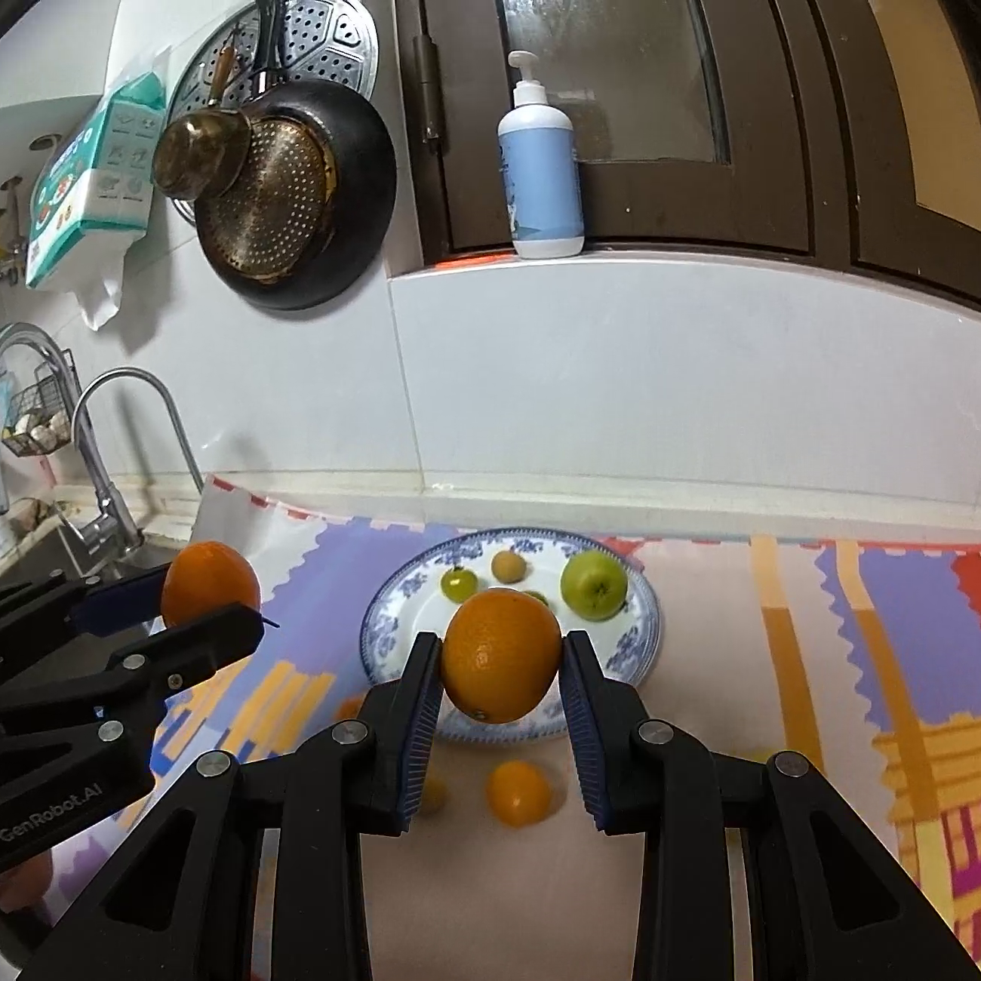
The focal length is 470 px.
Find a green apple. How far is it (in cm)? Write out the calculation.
Position in the image: (592, 577)
Edge pixels: (579, 615), (609, 554)
Size in the image = √((609 - 579)² + (615 - 554)²) = 68 px
Real size ≈ 4.8 cm
Distance from the camera = focal length × real size / size in the image = 470 × 4.8 / 68 = 33.2 cm
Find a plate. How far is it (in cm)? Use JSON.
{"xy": [412, 604], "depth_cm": 36.1}
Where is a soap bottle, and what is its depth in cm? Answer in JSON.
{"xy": [538, 155], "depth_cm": 26.8}
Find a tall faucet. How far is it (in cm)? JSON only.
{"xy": [115, 522], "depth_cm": 50.5}
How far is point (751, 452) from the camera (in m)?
0.35
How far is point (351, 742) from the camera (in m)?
0.07
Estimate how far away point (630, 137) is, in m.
0.30
